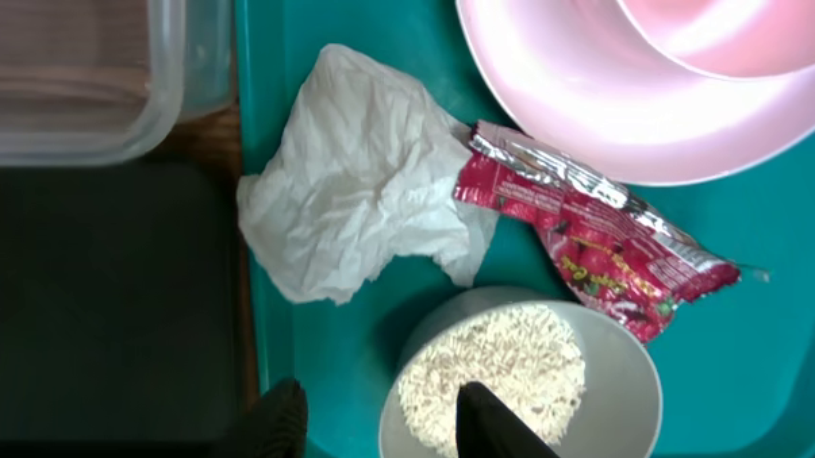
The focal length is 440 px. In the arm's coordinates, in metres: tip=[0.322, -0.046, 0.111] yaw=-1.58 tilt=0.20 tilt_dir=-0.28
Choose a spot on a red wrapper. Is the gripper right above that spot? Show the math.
Red wrapper: at (585, 237)
Where the gripper would land: (371, 283)
Gap right in the picture ≈ 0.093 m
Gap up in the picture ≈ 0.012 m
Picture right, in the arm's axes = (cos(yaw), sin(yaw)) = (cos(-1.58), sin(-1.58)) = (-0.009, -1.000)
Picture up, in the arm's axes = (-sin(yaw), cos(yaw)) = (1.000, -0.009)
Move = gap right × picture right + gap up × picture up = 0.093 × (-0.009, -1.000) + 0.012 × (1.000, -0.009) = (0.011, -0.093) m
Target = tip + move = (0.322, -0.046) + (0.011, -0.093) = (0.333, -0.139) m
Length of the move = √(0.011² + (-0.093)²) = 0.094 m
Lined up (within 0.02 m)? 0.094 ≥ 0.02, so no
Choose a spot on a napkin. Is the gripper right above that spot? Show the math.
Napkin: at (356, 189)
Where the gripper would land: (371, 283)
Gap right in the picture ≈ -0.005 m
Gap up in the picture ≈ 0.035 m
Picture right, in the arm's axes = (cos(yaw), sin(yaw)) = (cos(-1.58), sin(-1.58)) = (-0.009, -1.000)
Picture up, in the arm's axes = (-sin(yaw), cos(yaw)) = (1.000, -0.009)
Move = gap right × picture right + gap up × picture up = -0.005 × (-0.009, -1.000) + 0.035 × (1.000, -0.009) = (0.035, 0.005) m
Target = tip + move = (0.322, -0.046) + (0.035, 0.005) = (0.357, -0.041) m
Length of the move = √(0.035² + 0.005²) = 0.035 m
Lined up (within 0.02 m)? 0.035 ≥ 0.02, so no
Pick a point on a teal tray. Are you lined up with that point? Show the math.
Teal tray: at (330, 343)
Where the gripper would land: (371, 283)
Gap right in the picture ≈ -0.019 m
Gap up in the picture ≈ -0.048 m
Picture right, in the arm's axes = (cos(yaw), sin(yaw)) = (cos(-1.58), sin(-1.58)) = (-0.009, -1.000)
Picture up, in the arm's axes = (-sin(yaw), cos(yaw)) = (1.000, -0.009)
Move = gap right × picture right + gap up × picture up = -0.019 × (-0.009, -1.000) + (-0.048) × (1.000, -0.009) = (-0.048, 0.019) m
Target = tip + move = (0.322, -0.046) + (-0.048, 0.019) = (0.274, -0.027) m
Length of the move = √((-0.048)² + 0.019²) = 0.052 m
Lined up (within 0.02 m)? 0.052 ≥ 0.02, so no
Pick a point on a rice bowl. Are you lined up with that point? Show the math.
Rice bowl: at (625, 397)
Where the gripper would land: (371, 283)
Gap right in the picture ≈ 0.114 m
Gap up in the picture ≈ -0.058 m
Picture right, in the arm's axes = (cos(yaw), sin(yaw)) = (cos(-1.58), sin(-1.58)) = (-0.009, -1.000)
Picture up, in the arm's axes = (-sin(yaw), cos(yaw)) = (1.000, -0.009)
Move = gap right × picture right + gap up × picture up = 0.114 × (-0.009, -1.000) + (-0.058) × (1.000, -0.009) = (-0.059, -0.113) m
Target = tip + move = (0.322, -0.046) + (-0.059, -0.113) = (0.263, -0.159) m
Length of the move = √((-0.059)² + (-0.113)²) = 0.127 m
Lined up (within 0.02 m)? 0.127 ≥ 0.02, so no
